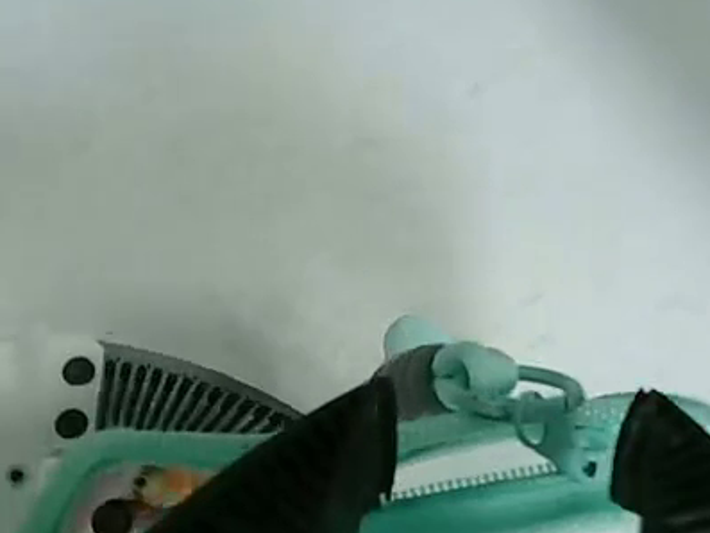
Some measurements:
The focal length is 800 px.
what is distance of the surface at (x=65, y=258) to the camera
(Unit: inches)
Approximately 13.4 in.
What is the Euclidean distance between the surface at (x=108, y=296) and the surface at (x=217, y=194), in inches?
About 2.4 in, straight-line.
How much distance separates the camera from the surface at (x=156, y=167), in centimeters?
35.7 cm from the camera.
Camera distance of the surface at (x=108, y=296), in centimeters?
Its depth is about 33.9 cm.
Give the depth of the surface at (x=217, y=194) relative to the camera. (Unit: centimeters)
The surface at (x=217, y=194) sits about 35.7 cm away.
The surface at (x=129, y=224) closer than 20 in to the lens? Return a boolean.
True
